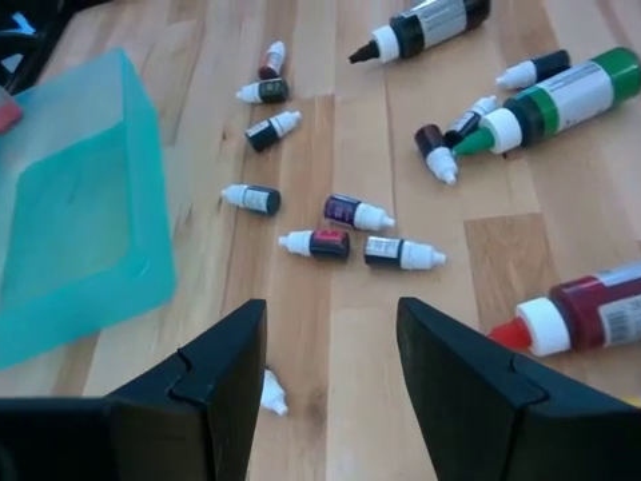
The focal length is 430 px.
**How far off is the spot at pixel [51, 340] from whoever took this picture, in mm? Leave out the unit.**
303

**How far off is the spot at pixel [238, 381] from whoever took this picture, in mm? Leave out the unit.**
74

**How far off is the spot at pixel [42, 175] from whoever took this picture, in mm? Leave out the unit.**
429

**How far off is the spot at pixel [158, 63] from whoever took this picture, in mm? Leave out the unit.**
485

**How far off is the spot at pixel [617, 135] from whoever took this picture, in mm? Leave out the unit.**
292

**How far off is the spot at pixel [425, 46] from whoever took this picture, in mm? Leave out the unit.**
368

